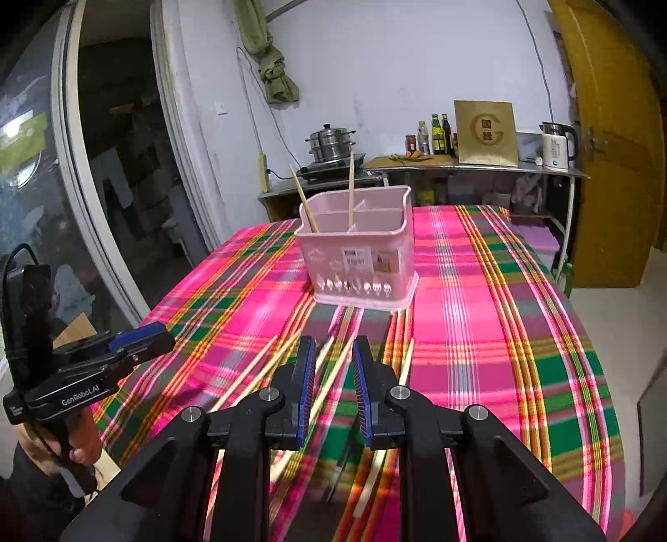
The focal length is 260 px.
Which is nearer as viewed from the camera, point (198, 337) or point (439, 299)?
point (439, 299)

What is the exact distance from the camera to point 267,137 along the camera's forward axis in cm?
142.0

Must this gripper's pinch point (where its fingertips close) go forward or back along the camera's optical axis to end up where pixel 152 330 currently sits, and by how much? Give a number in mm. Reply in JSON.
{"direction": "forward", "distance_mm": 58}

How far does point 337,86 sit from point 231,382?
5.745 ft

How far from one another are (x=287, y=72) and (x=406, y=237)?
1.80 m

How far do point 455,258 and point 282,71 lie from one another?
1733mm

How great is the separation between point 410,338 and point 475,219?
394 mm

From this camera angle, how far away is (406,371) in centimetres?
24.3

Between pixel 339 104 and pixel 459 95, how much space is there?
2.544 ft

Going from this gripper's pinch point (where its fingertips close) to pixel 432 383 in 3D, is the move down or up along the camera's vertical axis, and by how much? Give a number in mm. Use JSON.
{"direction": "down", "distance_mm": 66}

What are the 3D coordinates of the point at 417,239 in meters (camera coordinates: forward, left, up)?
(0.494, -0.172, 0.082)

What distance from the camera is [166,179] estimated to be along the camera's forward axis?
236.9 cm

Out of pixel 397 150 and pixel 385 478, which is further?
pixel 397 150

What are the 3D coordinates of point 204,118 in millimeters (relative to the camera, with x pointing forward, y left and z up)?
(1006, 657, 831)

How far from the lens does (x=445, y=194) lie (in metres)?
1.38

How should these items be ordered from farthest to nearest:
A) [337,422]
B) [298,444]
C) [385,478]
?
[337,422]
[385,478]
[298,444]

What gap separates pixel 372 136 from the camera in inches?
57.57

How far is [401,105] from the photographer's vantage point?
4.188 ft

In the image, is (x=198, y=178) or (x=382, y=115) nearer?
(x=198, y=178)

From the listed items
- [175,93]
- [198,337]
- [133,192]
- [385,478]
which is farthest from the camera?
[133,192]

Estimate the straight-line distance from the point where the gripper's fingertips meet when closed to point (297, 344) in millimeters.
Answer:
199

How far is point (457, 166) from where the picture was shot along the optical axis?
97.5 centimetres

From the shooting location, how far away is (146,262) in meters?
2.62

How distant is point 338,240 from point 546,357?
0.28 metres

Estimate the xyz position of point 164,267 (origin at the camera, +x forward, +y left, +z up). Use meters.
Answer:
(2.680, 2.058, 0.159)

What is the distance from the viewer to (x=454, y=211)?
577mm

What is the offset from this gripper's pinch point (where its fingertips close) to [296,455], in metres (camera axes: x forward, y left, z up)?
(0.062, 0.033, -0.123)
